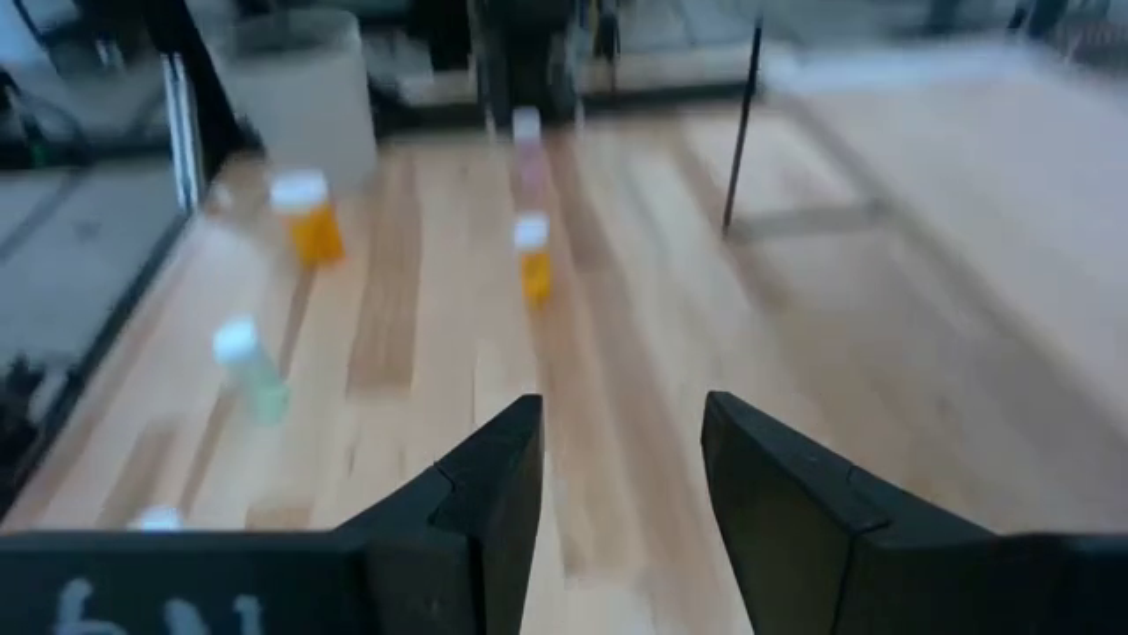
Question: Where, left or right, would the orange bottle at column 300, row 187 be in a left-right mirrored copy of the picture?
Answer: Right

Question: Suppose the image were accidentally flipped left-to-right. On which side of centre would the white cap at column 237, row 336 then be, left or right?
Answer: Right

